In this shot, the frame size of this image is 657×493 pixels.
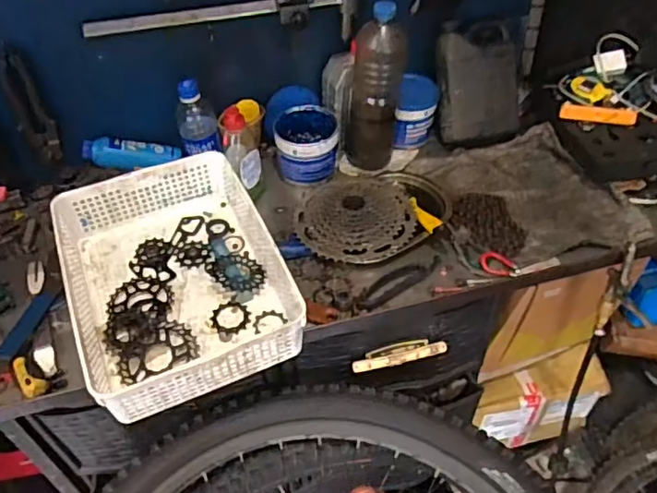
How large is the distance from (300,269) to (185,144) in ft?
0.95

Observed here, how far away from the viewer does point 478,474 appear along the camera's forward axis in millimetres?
721

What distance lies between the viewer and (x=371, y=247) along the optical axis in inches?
31.16

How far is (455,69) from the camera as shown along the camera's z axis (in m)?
0.94

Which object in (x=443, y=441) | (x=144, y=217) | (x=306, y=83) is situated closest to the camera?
(x=443, y=441)

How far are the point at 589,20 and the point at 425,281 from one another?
1.828 ft

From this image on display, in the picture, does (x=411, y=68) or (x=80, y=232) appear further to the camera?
(x=411, y=68)

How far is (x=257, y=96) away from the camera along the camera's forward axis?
91.8 centimetres

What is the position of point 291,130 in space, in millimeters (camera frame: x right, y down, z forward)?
(-62, -190, 939)

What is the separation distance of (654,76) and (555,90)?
0.17 m

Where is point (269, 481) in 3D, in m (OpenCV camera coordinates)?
(-0.082, 0.327, 0.794)

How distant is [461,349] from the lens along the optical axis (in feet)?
2.95

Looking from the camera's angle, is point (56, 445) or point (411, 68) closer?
point (56, 445)

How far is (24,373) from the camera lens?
0.67 metres

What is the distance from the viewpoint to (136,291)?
2.430 ft

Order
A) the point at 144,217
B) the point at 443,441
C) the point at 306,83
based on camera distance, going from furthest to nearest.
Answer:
the point at 306,83
the point at 144,217
the point at 443,441

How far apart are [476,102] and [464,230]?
250 mm

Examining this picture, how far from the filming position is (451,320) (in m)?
0.82

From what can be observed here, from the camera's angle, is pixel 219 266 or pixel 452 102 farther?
pixel 452 102

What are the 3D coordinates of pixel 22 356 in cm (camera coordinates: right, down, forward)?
(-37.1, 13.4, 68.1)

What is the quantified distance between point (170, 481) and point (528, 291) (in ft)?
1.96

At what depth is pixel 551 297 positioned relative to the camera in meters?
0.94

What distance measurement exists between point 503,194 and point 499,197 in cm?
2.4
